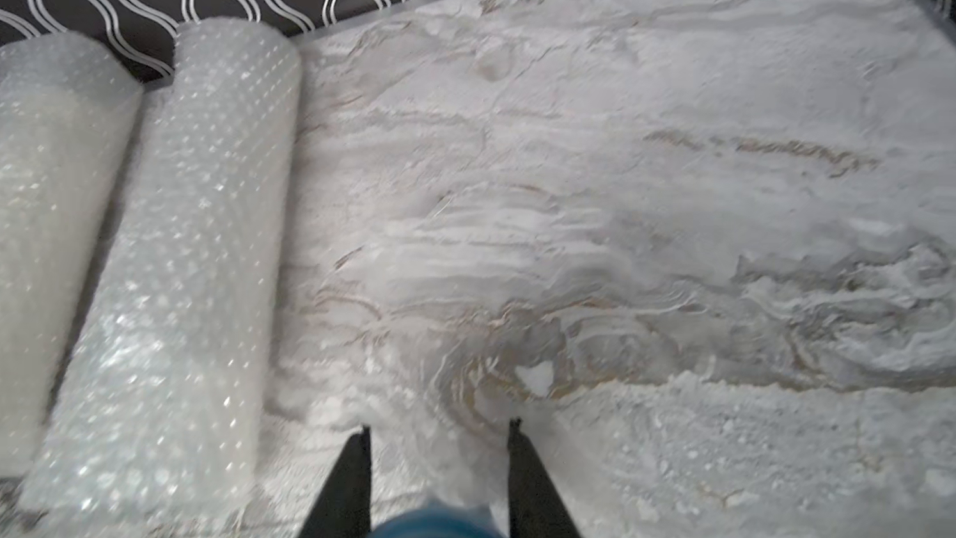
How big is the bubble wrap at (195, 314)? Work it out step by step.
Physical size ≈ 29.8 cm
Edges: (128, 511), (289, 43)
Size in the image = √((289 − 128)² + (511 − 43)²) = 495 px
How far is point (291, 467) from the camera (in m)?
0.252
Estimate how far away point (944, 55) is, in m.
0.270
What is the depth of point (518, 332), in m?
0.257
